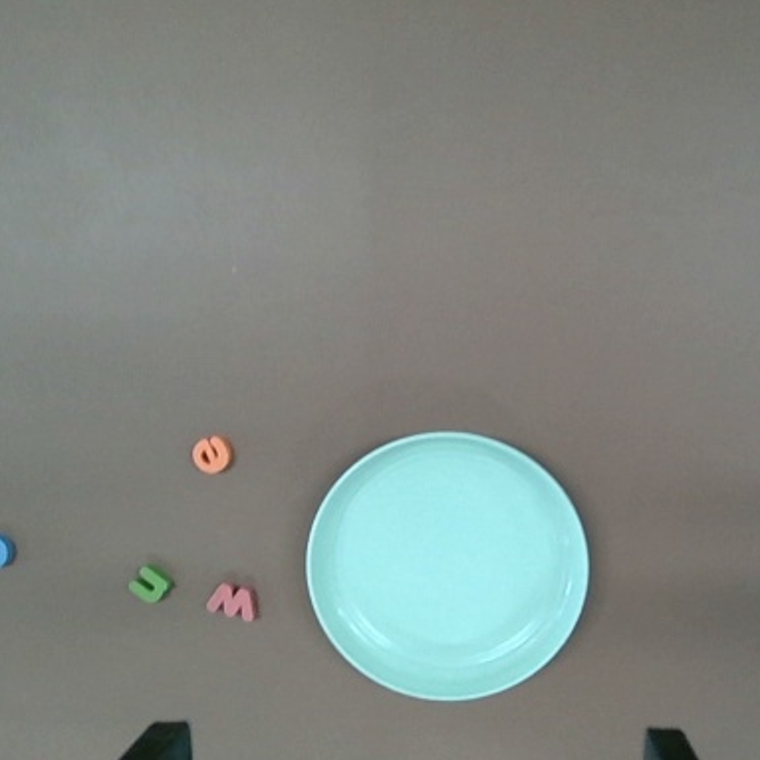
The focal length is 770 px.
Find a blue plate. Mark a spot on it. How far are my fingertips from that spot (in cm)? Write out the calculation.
Where the fingertips would meet: pixel (424, 745), depth ≈ 16.4 cm
Blue plate: pixel (445, 546), depth ≈ 55.9 cm
Forward = object depth − fingertip depth = 55.9 − 16.4 = 39.5 cm
Right of the fingertips ≈ -1.1 cm
Down from the fingertips ≈ -0.1 cm
Total distance = √(forward² + right² + down²) = √(39.5² + (-1.1)² + (-0.1)²) = 39.5 cm
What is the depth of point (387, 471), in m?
0.546
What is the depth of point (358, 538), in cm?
55.9
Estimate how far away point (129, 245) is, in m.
0.527
